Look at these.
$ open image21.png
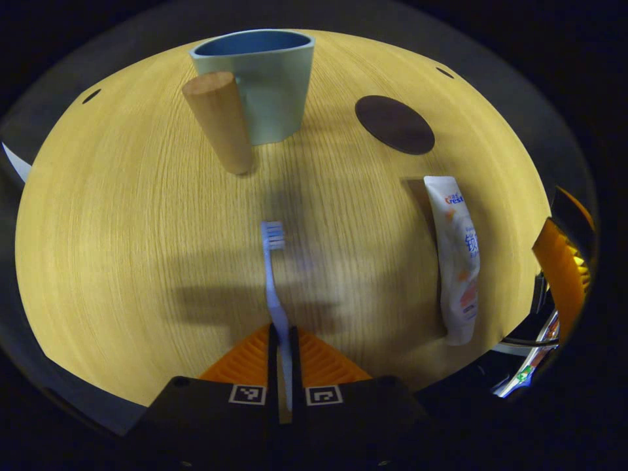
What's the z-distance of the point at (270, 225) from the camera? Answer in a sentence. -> The distance from the camera to the point at (270, 225) is 6.3 inches.
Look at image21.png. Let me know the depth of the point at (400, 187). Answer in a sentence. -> Measured from the camera, the point at (400, 187) is 7.5 inches away.
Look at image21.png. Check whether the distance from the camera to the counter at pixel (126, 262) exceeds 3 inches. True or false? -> True
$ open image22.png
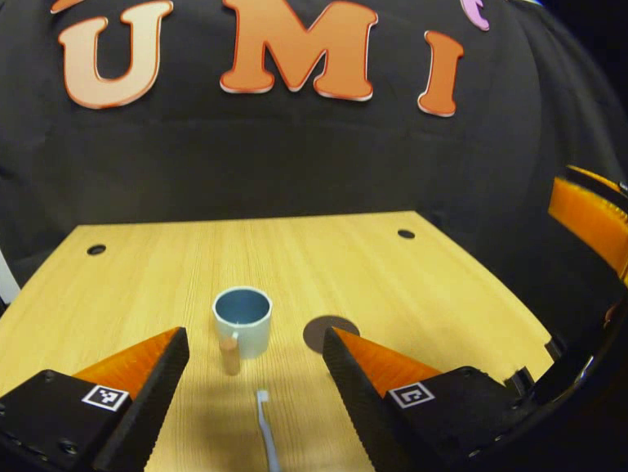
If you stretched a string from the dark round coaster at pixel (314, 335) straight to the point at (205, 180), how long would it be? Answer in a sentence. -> The point at (205, 180) lies at a distance from the dark round coaster at pixel (314, 335) of about 20.2 inches.
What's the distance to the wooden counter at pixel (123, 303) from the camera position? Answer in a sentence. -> The wooden counter at pixel (123, 303) sits 15.6 inches from the camera.
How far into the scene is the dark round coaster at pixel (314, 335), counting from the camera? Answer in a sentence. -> The photo places the dark round coaster at pixel (314, 335) at a depth of 16.8 inches.
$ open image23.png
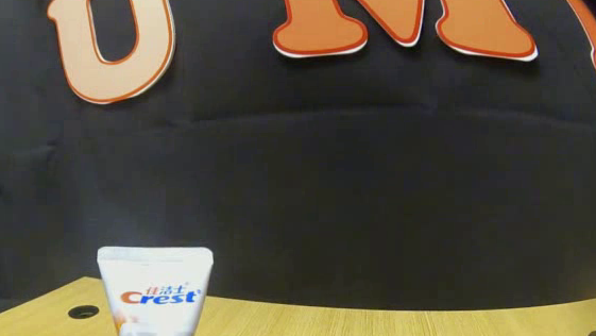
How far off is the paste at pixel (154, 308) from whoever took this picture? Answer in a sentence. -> The range from the camera to the paste at pixel (154, 308) is 4.6 inches.
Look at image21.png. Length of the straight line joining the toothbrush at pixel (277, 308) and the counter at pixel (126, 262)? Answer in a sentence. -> The toothbrush at pixel (277, 308) and the counter at pixel (126, 262) sit about 5.9 inches from each other.
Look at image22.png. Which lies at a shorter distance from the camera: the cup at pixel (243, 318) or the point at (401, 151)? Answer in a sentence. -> When the cup at pixel (243, 318) and the point at (401, 151) are compared by distance to the camera, the closer is the cup at pixel (243, 318).
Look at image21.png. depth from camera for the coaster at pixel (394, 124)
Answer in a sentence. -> The scene depth at the coaster at pixel (394, 124) is 8.1 inches.
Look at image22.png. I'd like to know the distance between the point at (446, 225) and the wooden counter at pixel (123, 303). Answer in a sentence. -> The vector from the point at (446, 225) to the wooden counter at pixel (123, 303) has a length of 40.8 inches.
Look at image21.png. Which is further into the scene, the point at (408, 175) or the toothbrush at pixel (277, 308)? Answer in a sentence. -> Looking at the point at (408, 175) and the toothbrush at pixel (277, 308), the one further back is the point at (408, 175).
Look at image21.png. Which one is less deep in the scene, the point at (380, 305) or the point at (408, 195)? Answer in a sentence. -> Of the point at (380, 305) and the point at (408, 195), the shallower in depth is the point at (380, 305).
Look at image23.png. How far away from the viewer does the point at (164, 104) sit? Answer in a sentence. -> The camera is separated from the point at (164, 104) by 21.3 inches.
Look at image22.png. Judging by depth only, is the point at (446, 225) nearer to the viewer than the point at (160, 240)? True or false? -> False
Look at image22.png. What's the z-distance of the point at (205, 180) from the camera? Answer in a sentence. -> The point at (205, 180) lies at roughly 25.0 inches from the camera.
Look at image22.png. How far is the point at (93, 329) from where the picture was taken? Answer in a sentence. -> The point at (93, 329) lies at roughly 12.4 inches from the camera.
